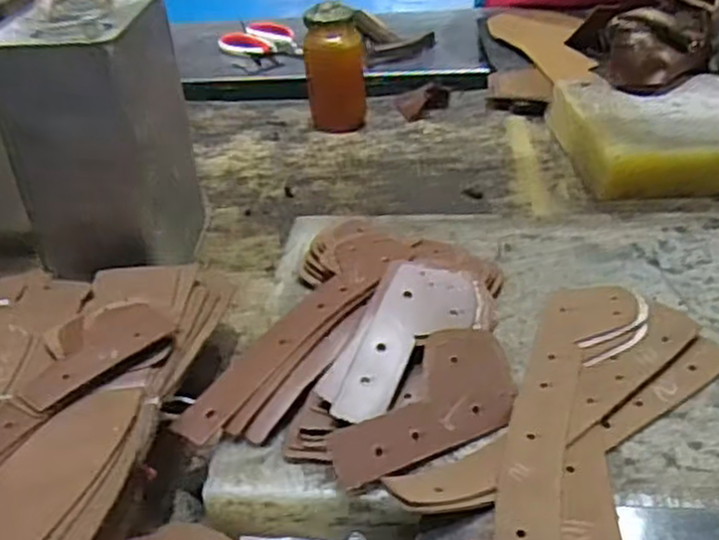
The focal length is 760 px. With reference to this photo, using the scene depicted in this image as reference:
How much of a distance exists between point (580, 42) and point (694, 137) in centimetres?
31.2

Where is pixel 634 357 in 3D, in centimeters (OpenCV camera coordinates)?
(17.2, 5.5, 47.7)

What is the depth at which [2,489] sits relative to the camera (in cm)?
38.7

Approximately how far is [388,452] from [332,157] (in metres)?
0.51

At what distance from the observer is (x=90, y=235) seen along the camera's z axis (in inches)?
24.00

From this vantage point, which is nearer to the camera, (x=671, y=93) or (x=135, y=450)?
(x=135, y=450)

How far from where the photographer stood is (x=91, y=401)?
1.441 feet

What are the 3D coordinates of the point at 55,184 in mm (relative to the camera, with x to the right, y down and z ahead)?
(-234, -66, 591)

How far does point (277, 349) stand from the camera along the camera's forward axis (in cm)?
48.5

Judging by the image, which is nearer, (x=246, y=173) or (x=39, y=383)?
(x=39, y=383)

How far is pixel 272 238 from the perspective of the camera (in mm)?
727

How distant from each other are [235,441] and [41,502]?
11.3 centimetres

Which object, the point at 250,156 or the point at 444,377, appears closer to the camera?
the point at 444,377

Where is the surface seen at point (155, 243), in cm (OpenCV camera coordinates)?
(-16.5, -2.1, 62.0)

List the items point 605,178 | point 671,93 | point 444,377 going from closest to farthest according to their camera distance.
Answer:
point 444,377
point 605,178
point 671,93

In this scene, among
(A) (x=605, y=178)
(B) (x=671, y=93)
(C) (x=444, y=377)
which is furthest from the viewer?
(B) (x=671, y=93)

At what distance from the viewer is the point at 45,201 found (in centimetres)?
59.9

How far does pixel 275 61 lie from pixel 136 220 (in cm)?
58.4

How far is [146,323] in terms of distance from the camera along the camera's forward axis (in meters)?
0.50

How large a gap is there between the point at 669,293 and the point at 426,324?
199 millimetres

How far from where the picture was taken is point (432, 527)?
39.0 centimetres

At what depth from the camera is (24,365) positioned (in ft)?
1.58

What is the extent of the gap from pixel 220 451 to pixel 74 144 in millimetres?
268
